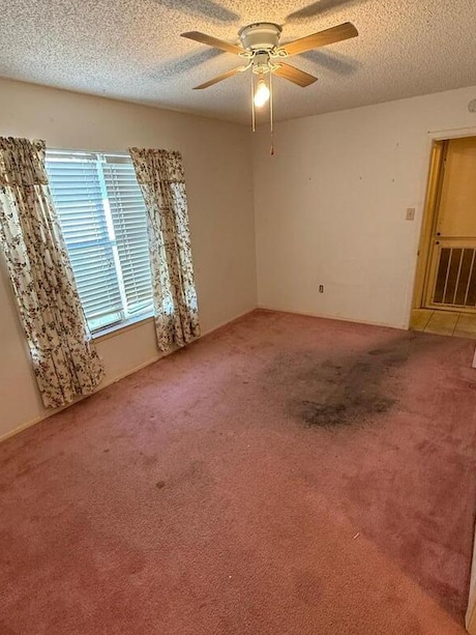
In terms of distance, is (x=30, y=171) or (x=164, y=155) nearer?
(x=30, y=171)

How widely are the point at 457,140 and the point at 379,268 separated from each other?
1736mm

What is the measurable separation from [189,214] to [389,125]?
2.23 m

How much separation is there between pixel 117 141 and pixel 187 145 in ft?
2.84

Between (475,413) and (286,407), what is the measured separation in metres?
1.35

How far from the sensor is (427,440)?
7.45 ft

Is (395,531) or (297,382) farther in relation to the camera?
(297,382)

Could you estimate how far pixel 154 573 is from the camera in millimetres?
1527

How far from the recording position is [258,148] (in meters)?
4.56

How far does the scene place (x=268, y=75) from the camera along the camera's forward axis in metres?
2.41

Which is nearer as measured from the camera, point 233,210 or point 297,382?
point 297,382

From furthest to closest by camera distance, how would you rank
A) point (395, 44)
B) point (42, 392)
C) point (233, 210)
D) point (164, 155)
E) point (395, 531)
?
point (233, 210) → point (164, 155) → point (42, 392) → point (395, 44) → point (395, 531)

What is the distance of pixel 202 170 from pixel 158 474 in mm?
3159

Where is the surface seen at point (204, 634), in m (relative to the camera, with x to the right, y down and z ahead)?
(-0.13, 1.23, 1.28)

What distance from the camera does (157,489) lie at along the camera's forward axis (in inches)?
78.8

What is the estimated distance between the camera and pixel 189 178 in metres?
3.81

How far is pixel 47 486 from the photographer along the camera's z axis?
2081mm

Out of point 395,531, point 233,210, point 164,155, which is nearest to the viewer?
point 395,531

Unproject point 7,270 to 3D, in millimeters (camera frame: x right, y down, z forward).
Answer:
(-1598, -315, 2451)

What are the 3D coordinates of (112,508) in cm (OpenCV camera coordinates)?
(-70, 107, 189)

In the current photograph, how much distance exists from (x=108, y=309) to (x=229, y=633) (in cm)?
262

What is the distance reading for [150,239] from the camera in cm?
340

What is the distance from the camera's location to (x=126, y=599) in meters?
1.43
